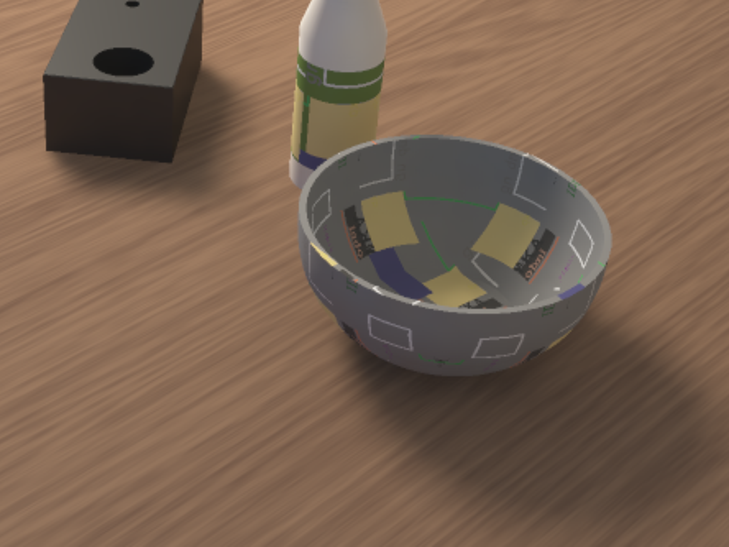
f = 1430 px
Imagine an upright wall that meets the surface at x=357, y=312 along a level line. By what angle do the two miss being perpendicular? 81 degrees.
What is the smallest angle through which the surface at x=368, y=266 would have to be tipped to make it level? 40 degrees.
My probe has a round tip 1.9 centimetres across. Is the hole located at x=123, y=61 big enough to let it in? Yes.
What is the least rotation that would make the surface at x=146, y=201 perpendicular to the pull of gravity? 0 degrees.
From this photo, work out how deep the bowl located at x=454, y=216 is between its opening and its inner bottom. 5.8 centimetres.
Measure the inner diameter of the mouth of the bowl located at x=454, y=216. 13.4 centimetres.
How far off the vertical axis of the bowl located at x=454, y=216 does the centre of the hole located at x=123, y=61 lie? 22.1 centimetres.
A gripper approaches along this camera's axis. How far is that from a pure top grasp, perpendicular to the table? 54 degrees.
